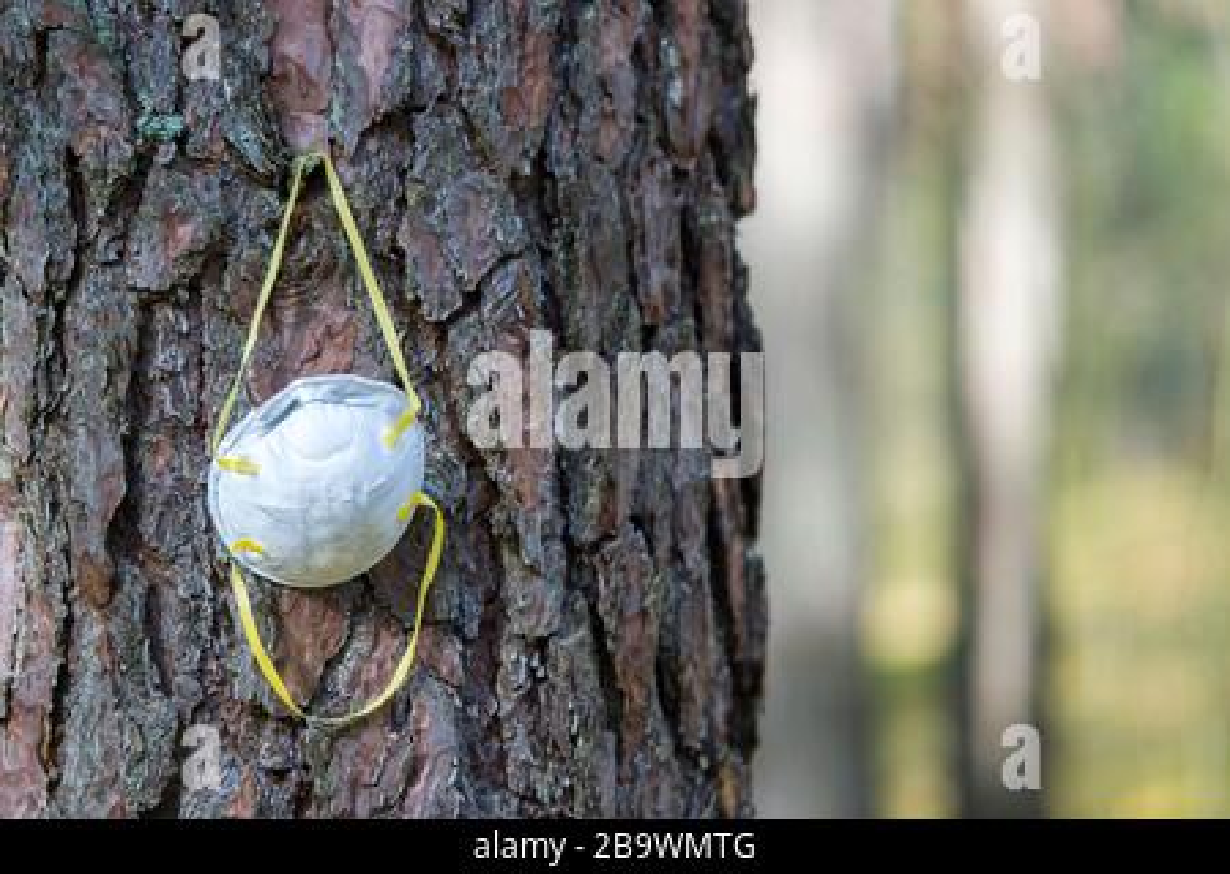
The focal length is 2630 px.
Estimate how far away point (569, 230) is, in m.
1.637
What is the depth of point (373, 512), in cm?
156.8
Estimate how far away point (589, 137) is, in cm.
164.2
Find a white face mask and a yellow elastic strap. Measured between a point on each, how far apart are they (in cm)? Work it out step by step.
White face mask: pixel (318, 471), depth ≈ 156.7 cm
Yellow elastic strap: pixel (362, 271), depth ≈ 158.0 cm
Offset in the image plane ≈ 12.2 cm
Depth offset = 158.0 - 156.7 = 1.3 cm
Straight-line distance = √(offset in the image plane² + depth offset²) = √(12.2² + 1.3²) = 12.3 cm
